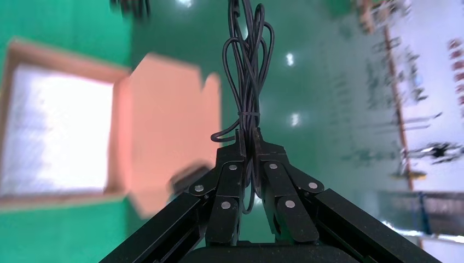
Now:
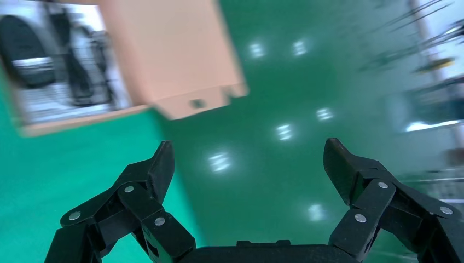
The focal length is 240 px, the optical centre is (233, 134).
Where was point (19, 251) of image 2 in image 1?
out of view
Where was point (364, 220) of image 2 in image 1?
on the gripper
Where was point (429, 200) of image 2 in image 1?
on the gripper
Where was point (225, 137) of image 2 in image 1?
hidden
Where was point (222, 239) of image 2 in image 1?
out of view
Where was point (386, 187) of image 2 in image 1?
on the gripper
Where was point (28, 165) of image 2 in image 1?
out of view
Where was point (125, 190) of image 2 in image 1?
on the gripper
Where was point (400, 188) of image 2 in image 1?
on the gripper
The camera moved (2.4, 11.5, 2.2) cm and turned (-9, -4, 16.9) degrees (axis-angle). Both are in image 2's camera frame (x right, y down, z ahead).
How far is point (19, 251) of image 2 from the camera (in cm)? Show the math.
Same point in image 1: out of view, so can't triangulate
Depth ≈ 32.1 cm
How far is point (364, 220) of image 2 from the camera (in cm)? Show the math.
Same point in image 1: it moves with the camera, so can't triangulate
Depth ≈ 7.9 cm
